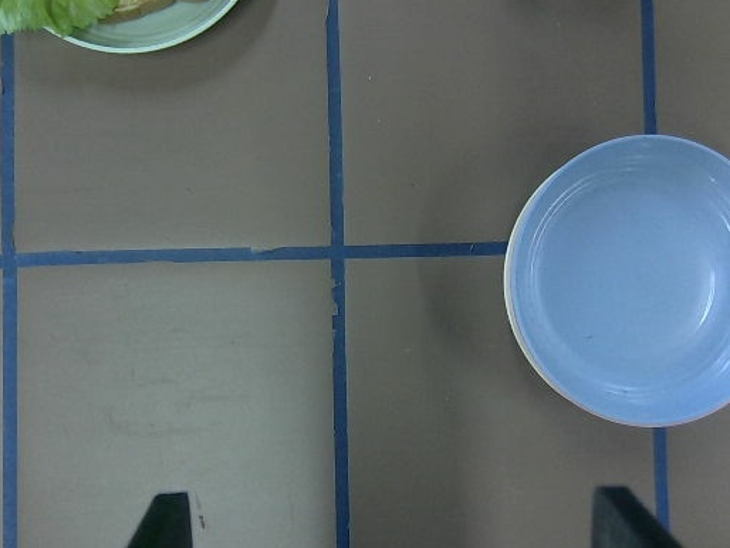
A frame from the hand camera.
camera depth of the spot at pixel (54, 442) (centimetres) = 47.6
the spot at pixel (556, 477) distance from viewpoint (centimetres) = 50.4
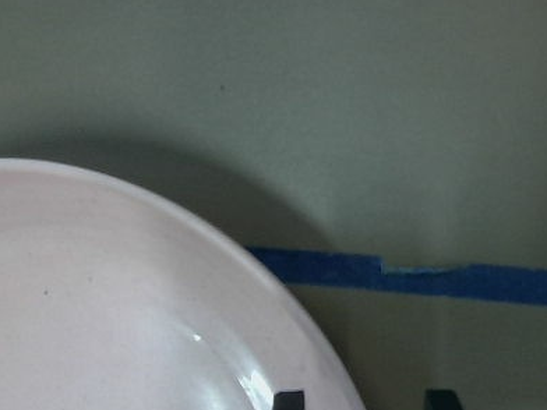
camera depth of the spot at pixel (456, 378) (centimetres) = 17.5
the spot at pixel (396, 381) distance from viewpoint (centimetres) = 18.0
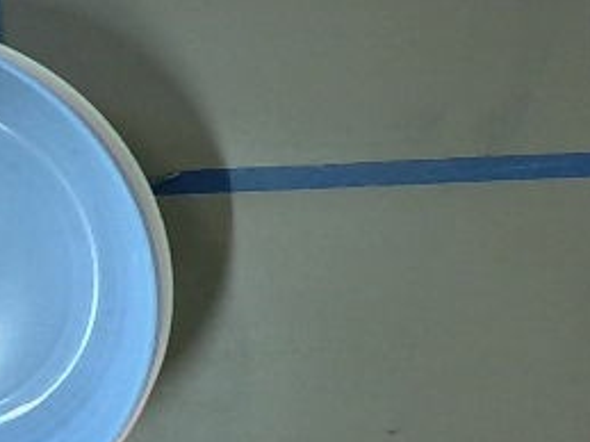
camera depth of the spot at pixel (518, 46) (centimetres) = 40.1
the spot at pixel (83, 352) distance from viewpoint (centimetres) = 44.1
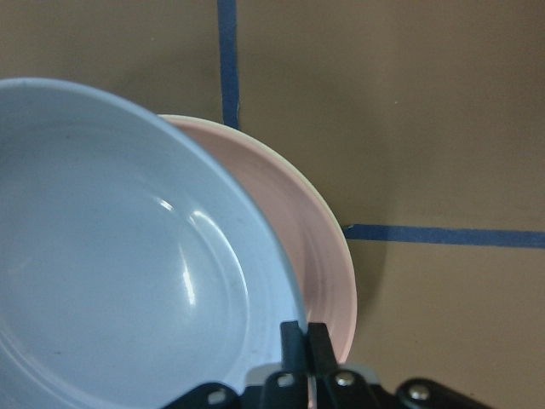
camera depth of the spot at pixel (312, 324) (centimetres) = 15.4
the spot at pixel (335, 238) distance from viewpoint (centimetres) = 20.4
